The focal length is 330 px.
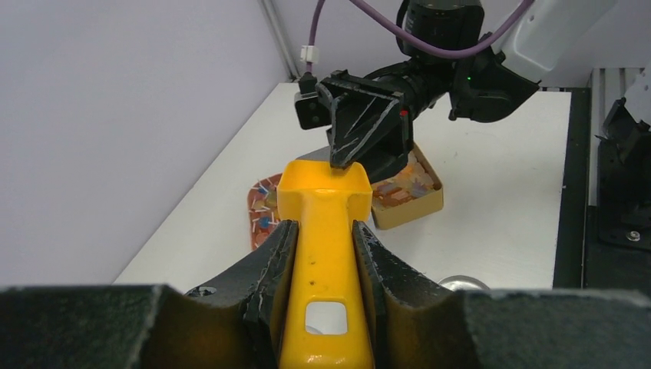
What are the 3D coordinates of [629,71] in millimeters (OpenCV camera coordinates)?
(561, -219, 618)

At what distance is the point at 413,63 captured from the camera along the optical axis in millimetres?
355

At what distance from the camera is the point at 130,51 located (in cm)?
58.4

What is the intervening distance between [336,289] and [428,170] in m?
0.49

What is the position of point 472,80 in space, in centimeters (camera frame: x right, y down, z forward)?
(14.8, -11.2, 34.7)

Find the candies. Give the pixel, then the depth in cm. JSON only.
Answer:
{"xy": [407, 187], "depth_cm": 57.1}

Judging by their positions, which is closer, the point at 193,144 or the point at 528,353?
the point at 528,353

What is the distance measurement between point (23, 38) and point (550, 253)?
31.06 inches

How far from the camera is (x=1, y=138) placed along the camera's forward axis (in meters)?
0.46

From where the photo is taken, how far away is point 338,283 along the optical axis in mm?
109

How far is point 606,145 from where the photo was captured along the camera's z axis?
0.52 meters

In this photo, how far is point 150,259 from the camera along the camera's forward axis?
2.133ft

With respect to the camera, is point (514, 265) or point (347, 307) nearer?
point (347, 307)

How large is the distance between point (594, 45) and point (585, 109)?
5.11 inches

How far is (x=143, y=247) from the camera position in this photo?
682 mm

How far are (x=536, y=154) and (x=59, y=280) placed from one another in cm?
83.8

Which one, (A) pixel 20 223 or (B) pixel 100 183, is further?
(B) pixel 100 183

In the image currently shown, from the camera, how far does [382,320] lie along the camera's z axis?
0.07m
